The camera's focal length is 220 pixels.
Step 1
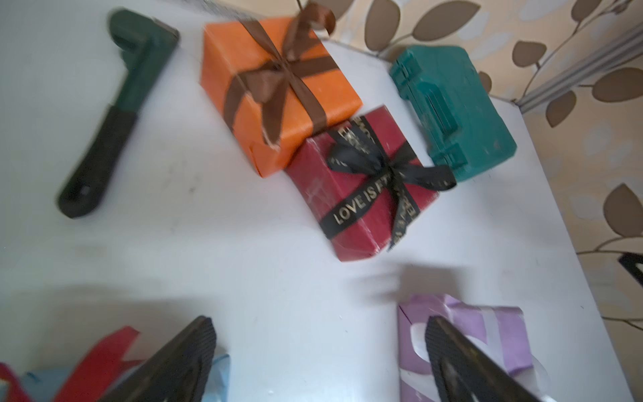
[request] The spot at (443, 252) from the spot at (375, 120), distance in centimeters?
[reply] 22.7 cm
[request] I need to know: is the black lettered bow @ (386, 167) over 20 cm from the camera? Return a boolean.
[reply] true
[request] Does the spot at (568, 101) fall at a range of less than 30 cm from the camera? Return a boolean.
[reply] false
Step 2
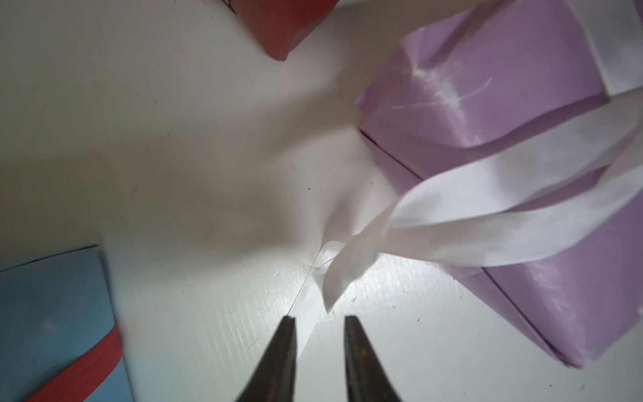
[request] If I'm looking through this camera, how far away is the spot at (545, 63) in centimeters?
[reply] 6.8 cm
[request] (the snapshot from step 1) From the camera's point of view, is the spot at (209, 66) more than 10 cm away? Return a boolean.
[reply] true
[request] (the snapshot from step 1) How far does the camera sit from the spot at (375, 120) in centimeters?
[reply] 27.2 cm
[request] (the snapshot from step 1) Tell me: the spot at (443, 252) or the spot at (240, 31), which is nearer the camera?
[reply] the spot at (240, 31)
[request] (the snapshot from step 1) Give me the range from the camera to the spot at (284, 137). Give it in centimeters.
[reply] 21.5 cm
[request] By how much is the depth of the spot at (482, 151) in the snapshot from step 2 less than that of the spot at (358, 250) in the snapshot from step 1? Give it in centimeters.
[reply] 15.9 cm
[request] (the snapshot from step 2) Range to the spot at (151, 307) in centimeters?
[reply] 14.4 cm
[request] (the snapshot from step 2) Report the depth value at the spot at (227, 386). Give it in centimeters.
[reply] 15.6 cm
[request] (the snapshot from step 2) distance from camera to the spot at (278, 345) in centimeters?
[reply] 7.6 cm
